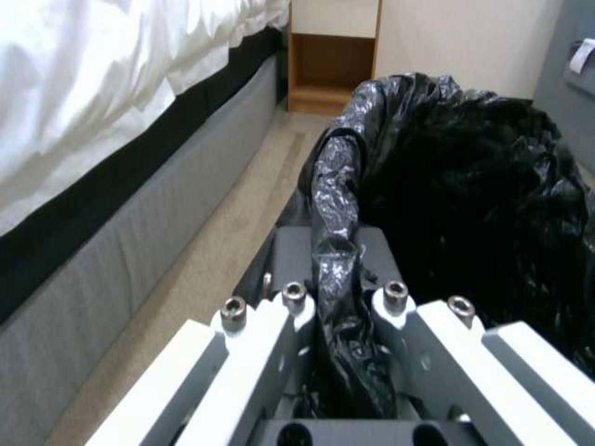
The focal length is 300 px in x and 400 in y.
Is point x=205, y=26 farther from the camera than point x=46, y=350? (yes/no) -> Yes
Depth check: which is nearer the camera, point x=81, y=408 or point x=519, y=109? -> point x=519, y=109
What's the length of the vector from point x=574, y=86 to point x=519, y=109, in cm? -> 146.9
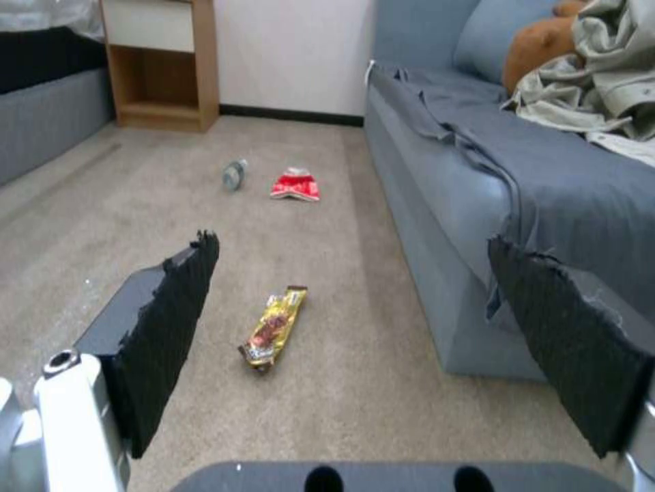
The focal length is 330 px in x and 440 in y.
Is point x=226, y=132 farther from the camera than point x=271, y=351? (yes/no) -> Yes
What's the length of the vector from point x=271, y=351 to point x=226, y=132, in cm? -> 126.5
